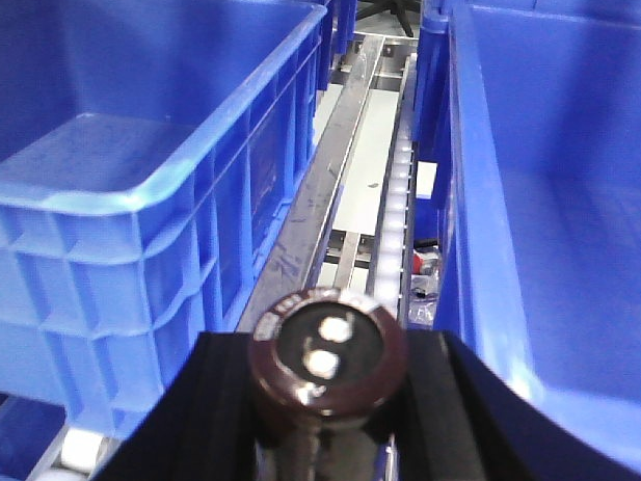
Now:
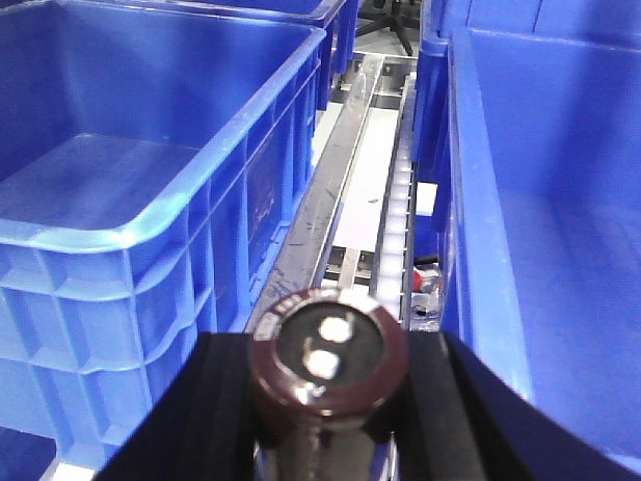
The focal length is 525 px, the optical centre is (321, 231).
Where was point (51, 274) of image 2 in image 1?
[62, 238]
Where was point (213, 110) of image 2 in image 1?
[214, 89]
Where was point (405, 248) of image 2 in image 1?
[406, 226]
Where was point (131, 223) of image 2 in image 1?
[139, 187]
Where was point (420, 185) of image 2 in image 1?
[420, 164]
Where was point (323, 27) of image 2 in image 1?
[324, 4]
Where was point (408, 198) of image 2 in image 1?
[409, 178]
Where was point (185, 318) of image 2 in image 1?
[191, 285]
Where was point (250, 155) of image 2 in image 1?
[253, 128]
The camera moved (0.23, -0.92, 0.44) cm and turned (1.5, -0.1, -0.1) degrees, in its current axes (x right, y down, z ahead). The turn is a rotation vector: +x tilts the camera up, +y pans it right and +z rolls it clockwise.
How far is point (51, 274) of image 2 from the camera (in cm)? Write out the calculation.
Same point in image 1: (62, 238)
Lens distortion: small
Without the rotation = (62, 238) rotated by (-1.5, 0.1, 0.1) degrees = (63, 251)
Disparity in y = 251 - 274 = -23 px
Pixels from centre = 251 - 231 = 20 px
Depth = (focal length · move down - pixels from centre · move ahead) / disparity = (525 · (-0.92) - 20 · 0.44) / (-23) = (-483 - 8.8) / (-23) = -491.8 / (-23) = 21.4 cm
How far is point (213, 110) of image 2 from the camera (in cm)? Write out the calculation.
Same point in image 1: (214, 89)
Lens distortion: small
Without the rotation = (214, 89) rotated by (-1.5, 0.1, 0.1) degrees = (216, 104)
Disparity in y = 104 - 110 = -6 px, too small to triangulate
Depth ≈ 63.2 cm
